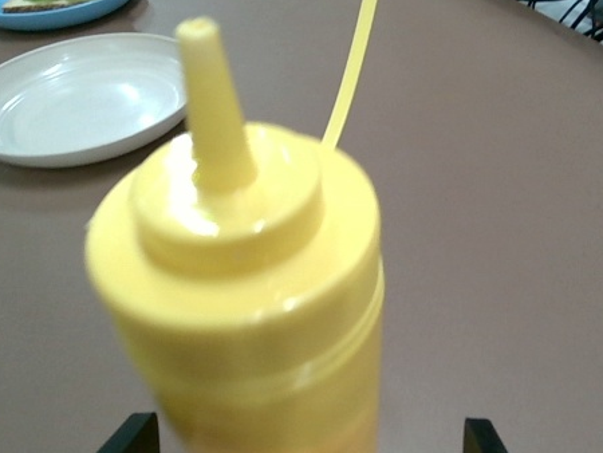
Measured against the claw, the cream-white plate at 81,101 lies left.
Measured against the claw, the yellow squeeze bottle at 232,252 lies left.
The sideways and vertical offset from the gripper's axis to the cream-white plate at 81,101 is 221 millimeters to the left and 147 millimeters up.
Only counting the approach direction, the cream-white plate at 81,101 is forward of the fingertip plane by 306 millimeters.
